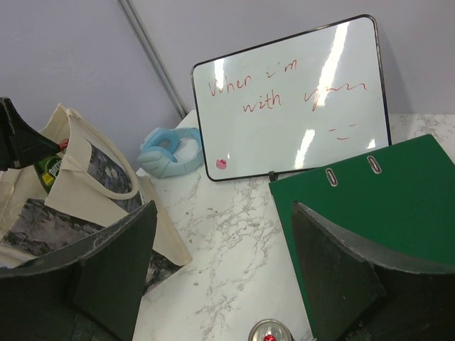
Seen from the wrist camera, the can at pixel column 269, row 329 is offset from the fingertips by 0.052 m right.
Lining my fingers up with the bag at pixel column 97, row 188 takes a sideways move of 0.219 m left.
